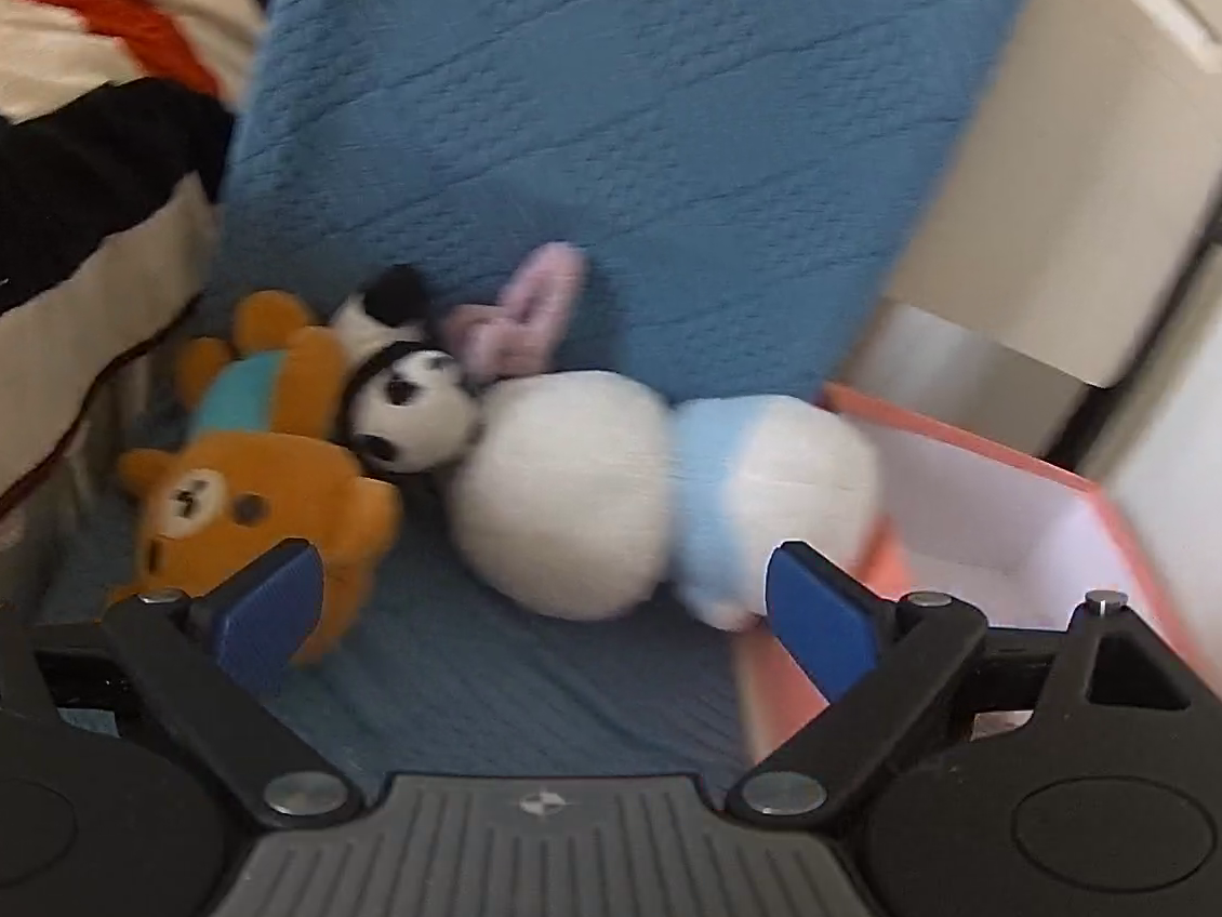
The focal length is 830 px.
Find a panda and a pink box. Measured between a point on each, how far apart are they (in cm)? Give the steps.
Panda: pixel (412, 413), depth ≈ 39.5 cm
Pink box: pixel (982, 521), depth ≈ 60.3 cm
Offset across the image ≈ 42.9 cm
Depth offset = 60.3 - 39.5 = 20.8 cm
Distance = √(offset across the image² + depth offset²) = √(42.9² + 20.8²) = 47.7 cm
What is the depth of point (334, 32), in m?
0.389
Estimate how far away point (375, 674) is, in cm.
36.2
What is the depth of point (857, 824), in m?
0.061
